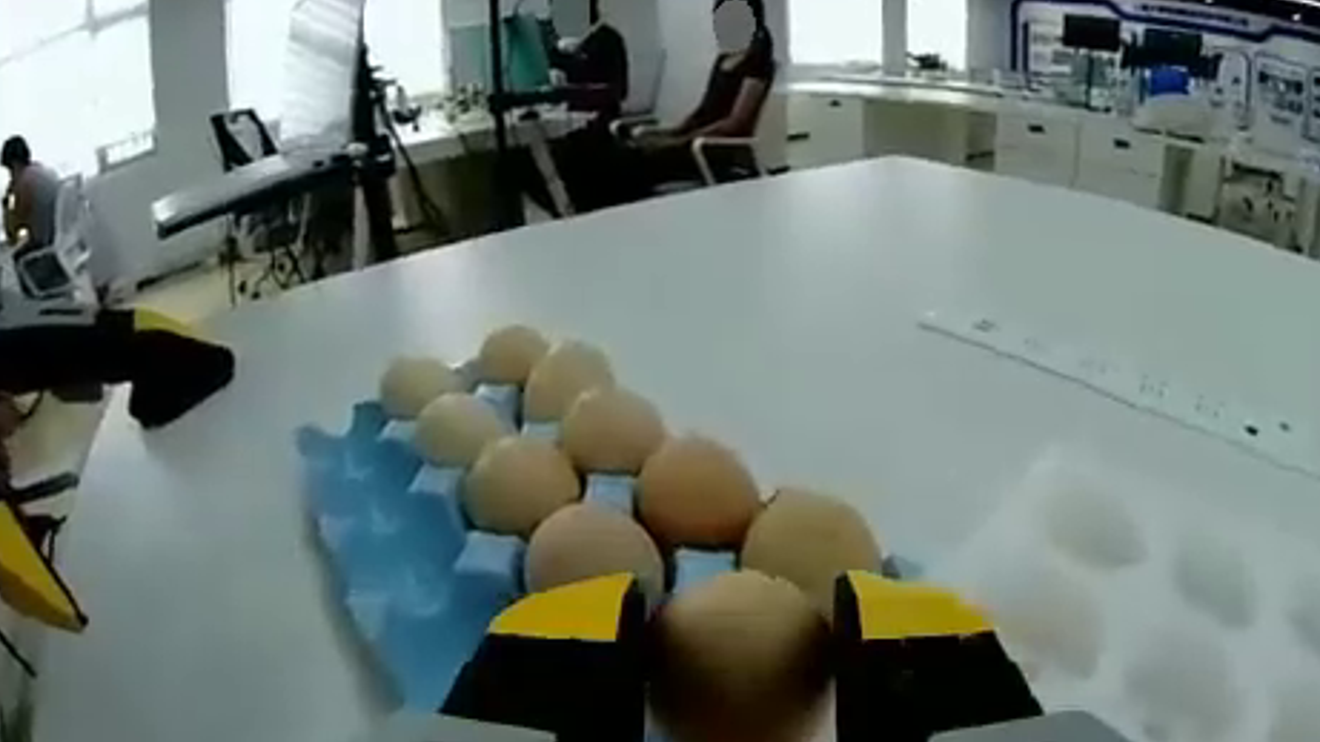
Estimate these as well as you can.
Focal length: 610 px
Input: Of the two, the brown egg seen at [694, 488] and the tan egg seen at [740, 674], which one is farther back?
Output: That would be the brown egg.
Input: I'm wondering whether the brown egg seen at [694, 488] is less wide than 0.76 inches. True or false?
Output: false
